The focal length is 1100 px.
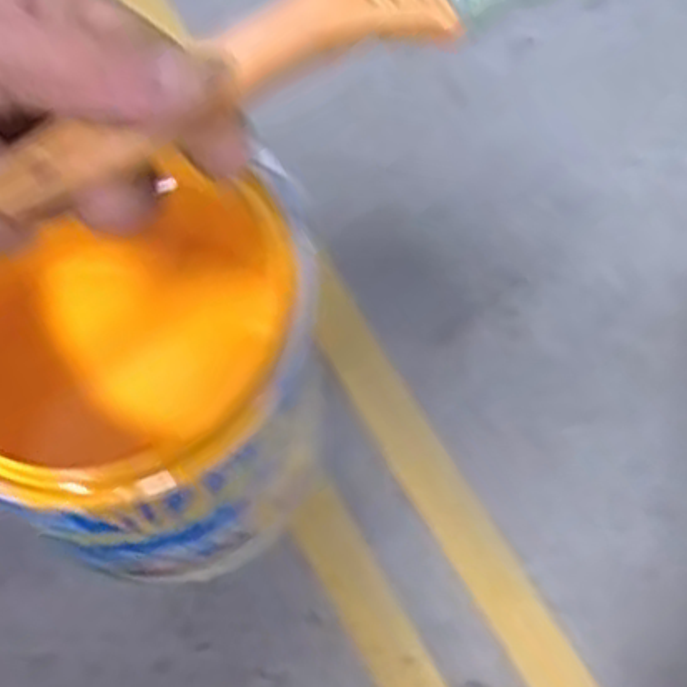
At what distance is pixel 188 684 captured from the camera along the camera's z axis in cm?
84.8

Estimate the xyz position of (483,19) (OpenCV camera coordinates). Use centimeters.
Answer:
(3.4, -7.9, 27.6)

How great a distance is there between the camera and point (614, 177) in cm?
107.5

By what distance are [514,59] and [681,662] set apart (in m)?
0.579

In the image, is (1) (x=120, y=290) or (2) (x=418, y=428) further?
(2) (x=418, y=428)

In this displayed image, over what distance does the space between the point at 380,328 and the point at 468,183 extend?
0.167 meters

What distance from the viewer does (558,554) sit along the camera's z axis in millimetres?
916

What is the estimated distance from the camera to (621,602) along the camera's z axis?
905 millimetres

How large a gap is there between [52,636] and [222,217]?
1.505ft

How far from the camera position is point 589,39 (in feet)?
3.717

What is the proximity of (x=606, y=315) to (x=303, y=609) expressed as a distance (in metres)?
0.383

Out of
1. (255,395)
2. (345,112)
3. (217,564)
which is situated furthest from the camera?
(345,112)

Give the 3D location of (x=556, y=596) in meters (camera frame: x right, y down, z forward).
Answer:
(0.172, 0.205, 0.902)

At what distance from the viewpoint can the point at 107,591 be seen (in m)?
0.859

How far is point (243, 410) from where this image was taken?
37.6 cm

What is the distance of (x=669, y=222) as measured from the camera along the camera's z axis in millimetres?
1069

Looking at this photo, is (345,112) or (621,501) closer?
(621,501)

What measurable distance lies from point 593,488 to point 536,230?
0.244 metres

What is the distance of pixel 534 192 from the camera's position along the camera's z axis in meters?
1.047

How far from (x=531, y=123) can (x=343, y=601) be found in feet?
1.618

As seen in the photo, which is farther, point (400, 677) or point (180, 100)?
point (400, 677)

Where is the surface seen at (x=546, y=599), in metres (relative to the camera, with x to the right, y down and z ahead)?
(0.164, 0.208, 0.901)

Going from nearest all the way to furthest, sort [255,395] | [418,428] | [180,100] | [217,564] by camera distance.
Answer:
[180,100], [255,395], [217,564], [418,428]
